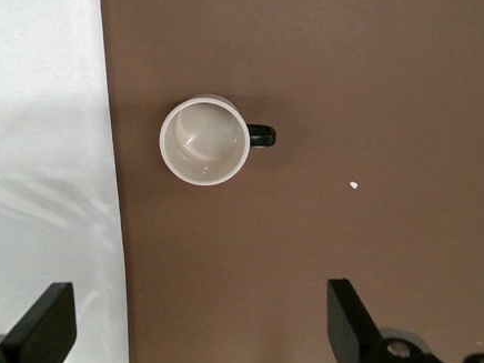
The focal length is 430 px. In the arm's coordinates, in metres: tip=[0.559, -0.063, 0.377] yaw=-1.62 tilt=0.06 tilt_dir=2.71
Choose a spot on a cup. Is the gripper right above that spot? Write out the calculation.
Cup: at (207, 140)
Where the gripper would land: (225, 126)
Gap right in the picture ~ -0.023 m
Gap up in the picture ~ -0.018 m
Picture right, in the arm's axes = (cos(yaw), sin(yaw)) = (cos(-1.62), sin(-1.62)) = (-0.049, -0.999)
Picture up, in the arm's axes = (-sin(yaw), cos(yaw)) = (0.999, -0.049)
Move = gap right * picture right + gap up * picture up = -0.023 * (-0.049, -0.999) + (-0.018) * (0.999, -0.049) = (-0.017, 0.024) m
Target = tip + move = (0.559, -0.063) + (-0.017, 0.024) = (0.542, -0.039) m
Length of the move = sqrt((-0.017)**2 + 0.024**2) = 0.029 m
Lined up (within 0.02 m)? 0.029 >= 0.02, so no
